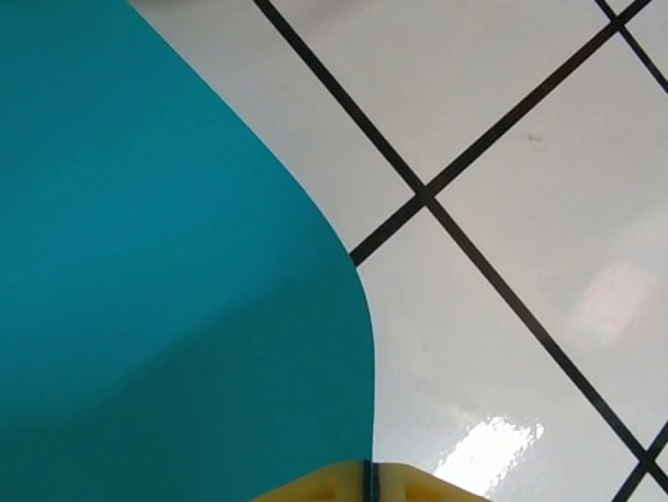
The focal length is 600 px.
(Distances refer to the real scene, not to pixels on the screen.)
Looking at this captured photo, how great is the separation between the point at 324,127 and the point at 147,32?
0.158 ft

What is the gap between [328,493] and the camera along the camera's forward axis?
8.0 cm

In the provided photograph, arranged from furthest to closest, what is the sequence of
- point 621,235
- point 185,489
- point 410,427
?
point 621,235 → point 410,427 → point 185,489

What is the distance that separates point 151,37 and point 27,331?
0.074 meters

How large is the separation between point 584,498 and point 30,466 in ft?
0.449

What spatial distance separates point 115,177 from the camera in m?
0.137

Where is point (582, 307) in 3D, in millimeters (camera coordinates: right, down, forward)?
(73, 17, 170)

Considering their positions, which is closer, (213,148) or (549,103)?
(213,148)

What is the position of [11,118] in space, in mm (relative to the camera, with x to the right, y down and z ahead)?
(-70, -28, 133)

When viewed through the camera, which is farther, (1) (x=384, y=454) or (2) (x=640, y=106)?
(2) (x=640, y=106)

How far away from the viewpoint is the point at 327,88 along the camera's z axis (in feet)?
0.534

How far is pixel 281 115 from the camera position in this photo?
6.20 inches

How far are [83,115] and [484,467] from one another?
12.9cm

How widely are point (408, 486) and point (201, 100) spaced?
10.4 centimetres

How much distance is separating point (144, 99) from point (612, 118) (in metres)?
0.142

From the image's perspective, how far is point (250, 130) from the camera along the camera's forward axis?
0.149 m

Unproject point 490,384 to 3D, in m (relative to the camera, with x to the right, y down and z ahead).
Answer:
(0.042, 0.036, 0.157)

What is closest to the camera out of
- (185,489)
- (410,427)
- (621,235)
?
(185,489)

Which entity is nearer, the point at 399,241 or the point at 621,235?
the point at 399,241

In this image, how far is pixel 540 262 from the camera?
0.170 m

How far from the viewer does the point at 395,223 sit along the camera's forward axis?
6.28 inches

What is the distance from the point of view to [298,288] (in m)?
0.143

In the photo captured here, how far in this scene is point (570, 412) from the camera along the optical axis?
162mm
